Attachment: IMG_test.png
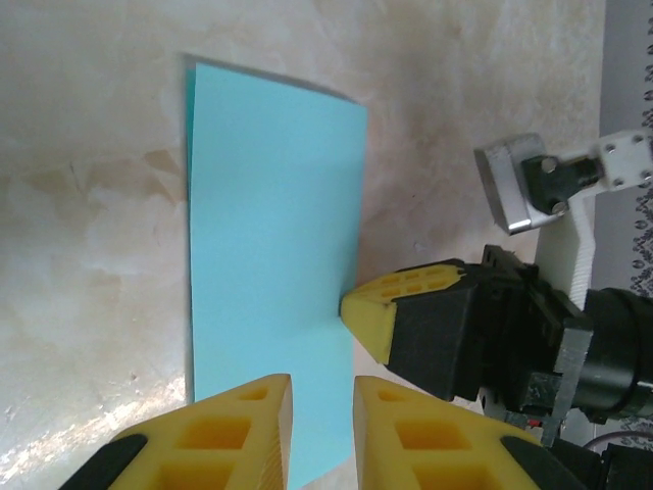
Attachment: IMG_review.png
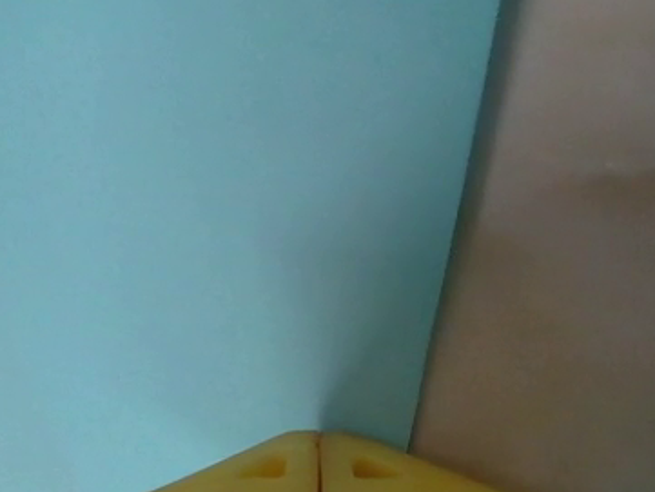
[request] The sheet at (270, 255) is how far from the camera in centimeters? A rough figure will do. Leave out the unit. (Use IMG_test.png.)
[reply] 19
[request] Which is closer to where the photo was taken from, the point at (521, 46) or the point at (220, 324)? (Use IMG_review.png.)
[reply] point at (521, 46)
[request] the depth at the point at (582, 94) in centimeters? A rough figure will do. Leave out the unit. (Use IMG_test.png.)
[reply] 48
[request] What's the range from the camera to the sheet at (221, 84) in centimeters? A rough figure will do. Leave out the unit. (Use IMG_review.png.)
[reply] 9
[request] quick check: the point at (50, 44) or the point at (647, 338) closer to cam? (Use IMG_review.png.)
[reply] point at (647, 338)
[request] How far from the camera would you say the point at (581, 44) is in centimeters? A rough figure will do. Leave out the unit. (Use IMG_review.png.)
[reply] 6
